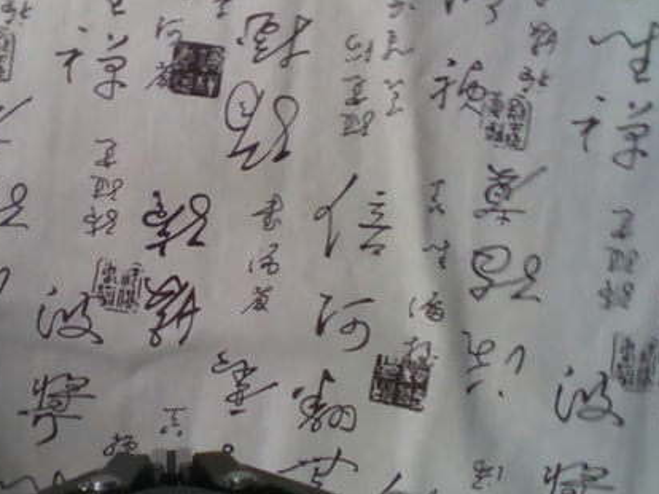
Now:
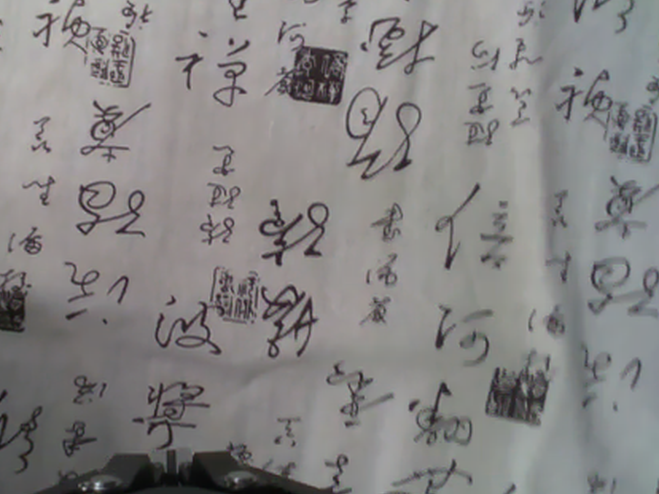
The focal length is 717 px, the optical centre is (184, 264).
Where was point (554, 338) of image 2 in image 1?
[434, 325]
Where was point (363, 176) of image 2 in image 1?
[243, 167]
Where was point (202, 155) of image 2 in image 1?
[85, 148]
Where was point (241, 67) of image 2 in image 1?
[120, 62]
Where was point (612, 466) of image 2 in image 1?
[499, 452]
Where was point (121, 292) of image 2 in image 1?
[2, 283]
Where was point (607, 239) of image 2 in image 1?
[486, 226]
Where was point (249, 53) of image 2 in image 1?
[128, 48]
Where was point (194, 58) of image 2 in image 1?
[74, 52]
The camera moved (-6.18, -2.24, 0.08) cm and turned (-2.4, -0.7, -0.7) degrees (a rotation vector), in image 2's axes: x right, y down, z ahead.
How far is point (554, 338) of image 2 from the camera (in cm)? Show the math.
Same point in image 1: (434, 325)
Lens distortion: small
With the camera's turn undone = (434, 325) rotated by (2.4, 0.7, 0.7) degrees = (443, 298)
Disparity in x = 443 - 554 = -111 px
Pixels from centre = 443 - 184 = 259 px
Depth = (focal length × move right - pixels from centre × move ahead) / disparity = (717 × (-6.18) - 259 × 0.08) / (-111) = (-4431.06 - 20.72) / (-111) = -4451.78 / (-111) = 40.1 cm
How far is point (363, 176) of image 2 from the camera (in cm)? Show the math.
Same point in image 1: (243, 167)
Lens distortion: small
With the camera's turn undone = (243, 167) rotated by (2.4, 0.7, 0.7) degrees = (254, 137)
Disparity in x = 254 - 363 = -109 px
Pixels from centre = 254 - 184 = 70 px
Depth = (focal length × move right - pixels from centre × move ahead) / disparity = (717 × (-6.18) - 70 × 0.08) / (-109) = (-4431.06 - 5.6) / (-109) = -4436.66 / (-109) = 40.7 cm
